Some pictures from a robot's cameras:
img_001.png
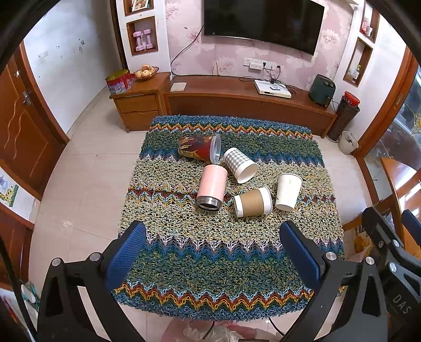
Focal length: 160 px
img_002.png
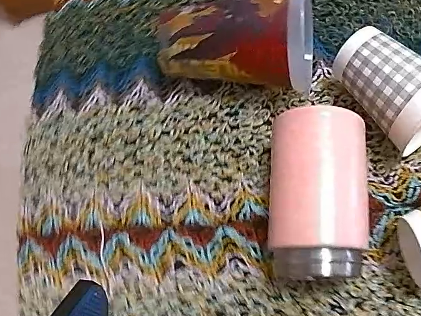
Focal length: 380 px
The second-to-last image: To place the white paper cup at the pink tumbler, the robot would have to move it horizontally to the left in the image.
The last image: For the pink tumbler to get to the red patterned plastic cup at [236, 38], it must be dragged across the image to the left.
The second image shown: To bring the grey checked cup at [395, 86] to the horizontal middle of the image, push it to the left.
